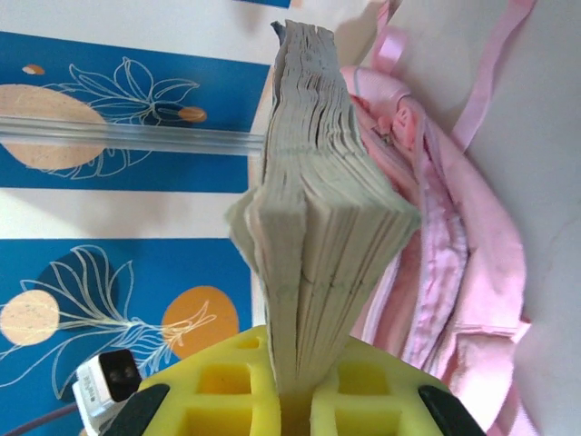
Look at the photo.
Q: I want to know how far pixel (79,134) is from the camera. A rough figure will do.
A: 77 centimeters
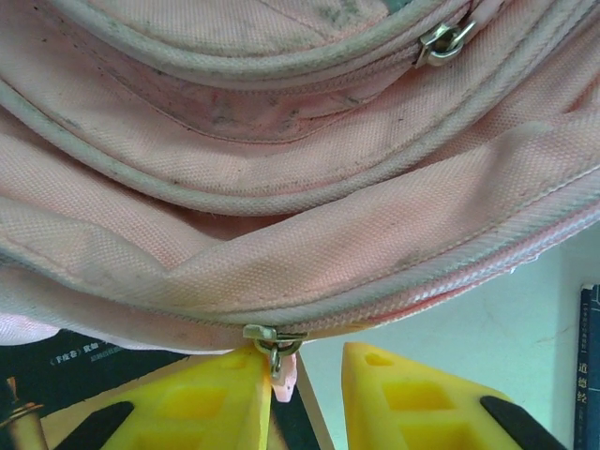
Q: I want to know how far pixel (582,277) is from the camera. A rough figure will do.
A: 25 centimeters
